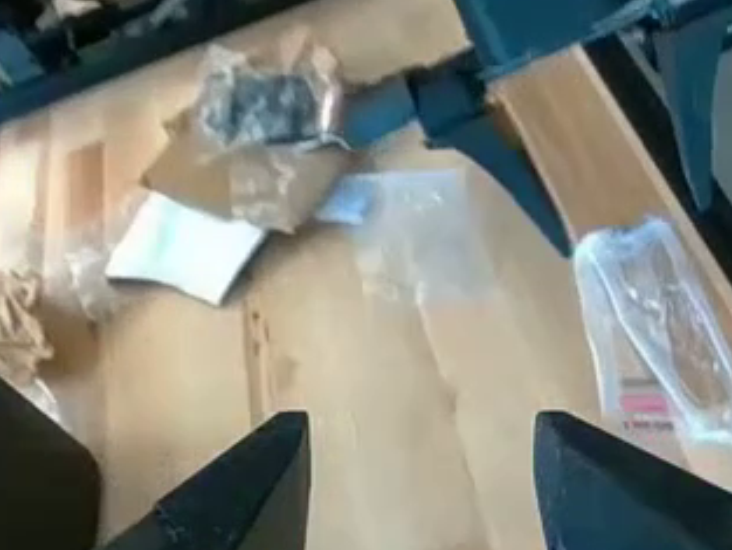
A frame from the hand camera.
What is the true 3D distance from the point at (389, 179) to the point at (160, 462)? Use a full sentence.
The point at (389, 179) and the point at (160, 462) are 20.1 cm apart.

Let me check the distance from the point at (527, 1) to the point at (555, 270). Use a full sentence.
The point at (527, 1) and the point at (555, 270) are 16.2 cm apart.

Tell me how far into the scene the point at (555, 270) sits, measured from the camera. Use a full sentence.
The distance from the camera to the point at (555, 270) is 38.0 cm.

